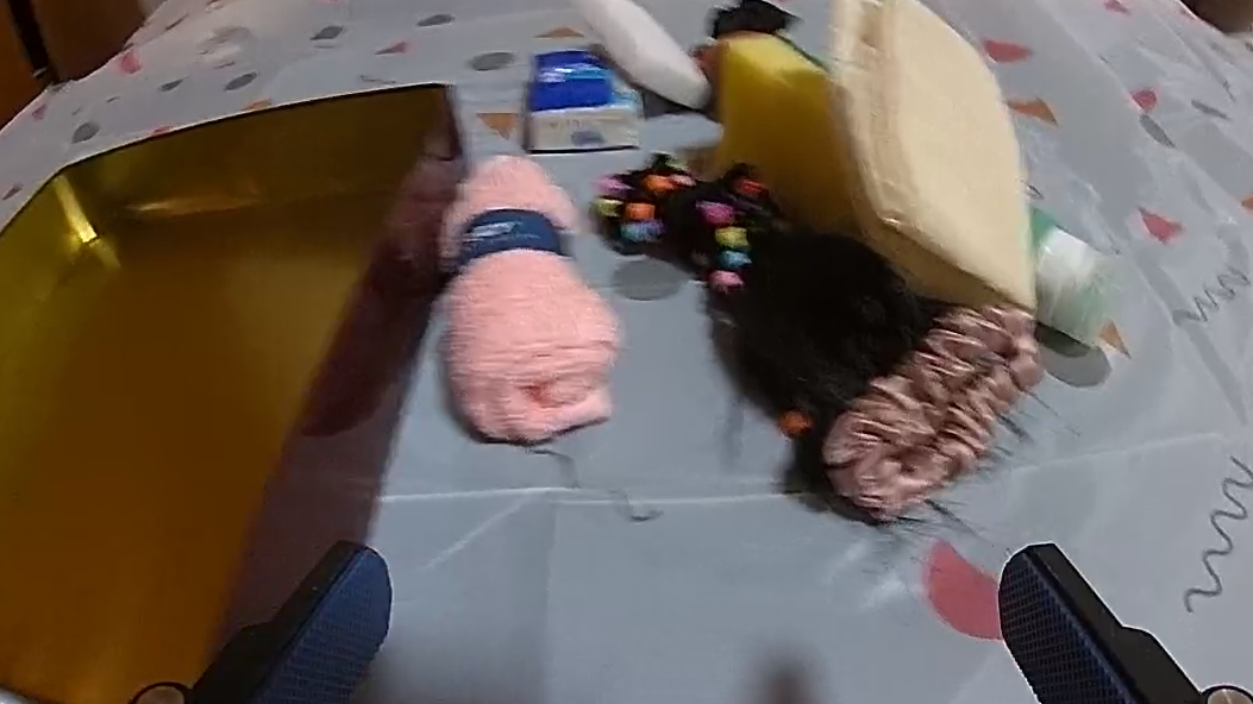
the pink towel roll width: 2.1 in
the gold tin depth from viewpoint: 10.5 in
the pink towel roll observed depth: 8.4 in
